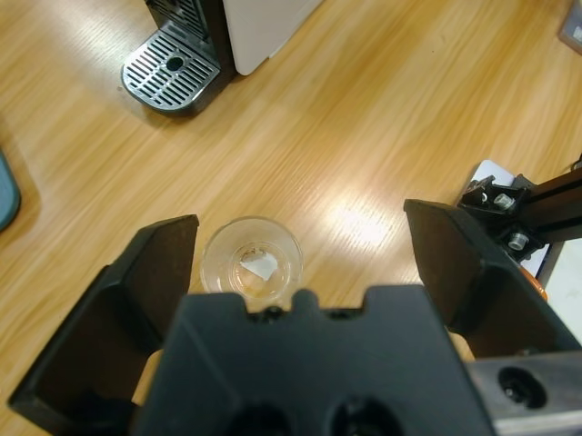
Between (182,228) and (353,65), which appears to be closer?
(182,228)

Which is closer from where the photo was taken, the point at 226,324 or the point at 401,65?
the point at 226,324

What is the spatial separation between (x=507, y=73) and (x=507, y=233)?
235 mm

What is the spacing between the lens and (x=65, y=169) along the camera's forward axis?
27.2cm

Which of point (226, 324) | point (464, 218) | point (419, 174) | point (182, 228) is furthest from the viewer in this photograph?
point (419, 174)

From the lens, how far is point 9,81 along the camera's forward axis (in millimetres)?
283

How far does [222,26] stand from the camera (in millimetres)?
238

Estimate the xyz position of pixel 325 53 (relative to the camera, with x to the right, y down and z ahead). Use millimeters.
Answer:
(34, -220, 325)

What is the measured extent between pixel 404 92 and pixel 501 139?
131 mm

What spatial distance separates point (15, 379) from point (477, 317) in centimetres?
36.1

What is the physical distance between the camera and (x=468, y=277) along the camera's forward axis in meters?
0.08

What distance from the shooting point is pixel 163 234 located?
9.5cm

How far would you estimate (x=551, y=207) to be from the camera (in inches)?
8.94

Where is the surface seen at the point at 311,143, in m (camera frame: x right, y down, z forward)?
(0.016, -0.104, 0.302)

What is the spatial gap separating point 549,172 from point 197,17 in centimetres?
41.7

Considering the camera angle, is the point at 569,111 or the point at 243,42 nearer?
the point at 243,42

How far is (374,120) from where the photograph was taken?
0.31m

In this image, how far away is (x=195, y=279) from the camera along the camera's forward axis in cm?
26.4

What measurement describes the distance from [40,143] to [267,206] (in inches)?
9.65

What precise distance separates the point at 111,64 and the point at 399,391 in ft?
1.32

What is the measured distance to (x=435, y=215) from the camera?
0.10 meters

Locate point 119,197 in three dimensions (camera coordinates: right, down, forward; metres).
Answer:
(-0.180, -0.039, 0.272)

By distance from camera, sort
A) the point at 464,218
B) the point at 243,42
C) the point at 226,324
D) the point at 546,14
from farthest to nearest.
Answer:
the point at 546,14, the point at 243,42, the point at 464,218, the point at 226,324
